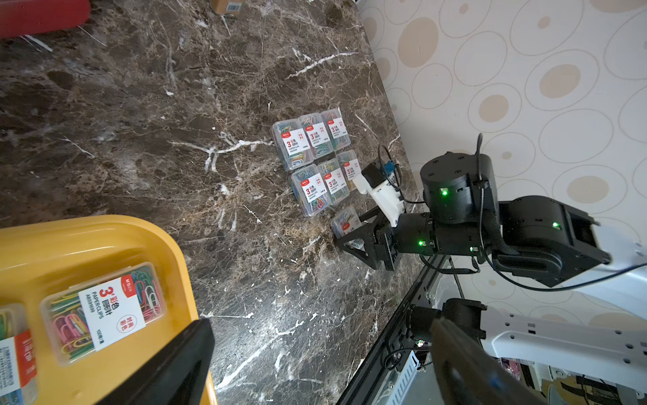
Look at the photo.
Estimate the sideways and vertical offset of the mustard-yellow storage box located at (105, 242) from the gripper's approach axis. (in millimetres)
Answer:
left: 194, then down: 34
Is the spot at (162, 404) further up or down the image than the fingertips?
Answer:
down
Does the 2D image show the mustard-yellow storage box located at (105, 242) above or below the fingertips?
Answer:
above
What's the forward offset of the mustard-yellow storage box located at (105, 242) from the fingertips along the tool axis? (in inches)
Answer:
4.1
